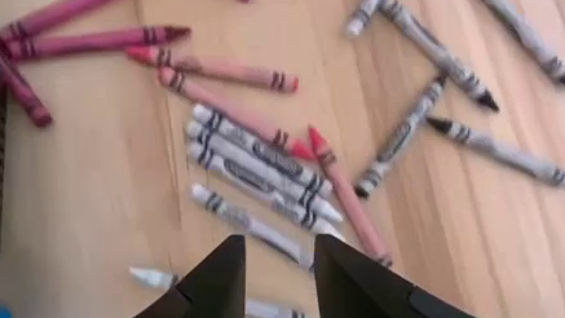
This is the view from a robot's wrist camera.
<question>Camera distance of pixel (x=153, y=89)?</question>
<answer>0.215m</answer>
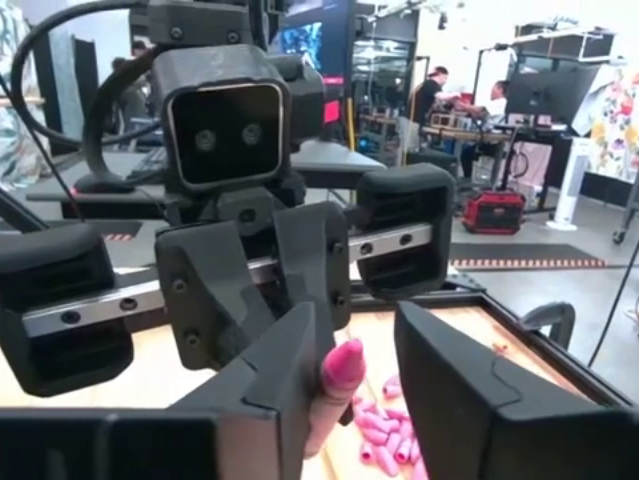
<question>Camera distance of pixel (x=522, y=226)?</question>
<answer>4.132m</answer>
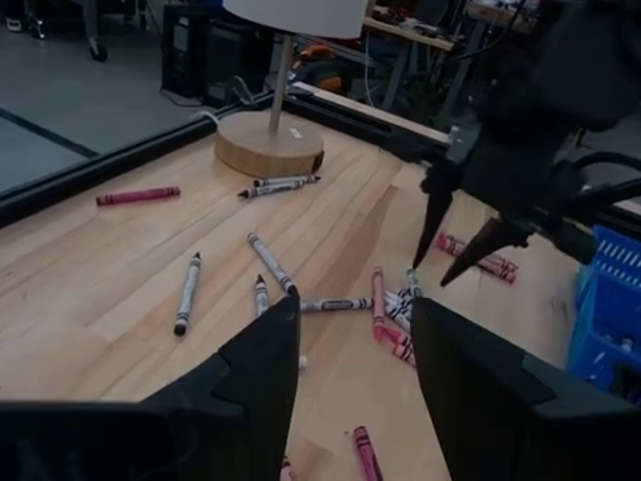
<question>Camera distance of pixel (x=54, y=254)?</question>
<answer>0.342m</answer>
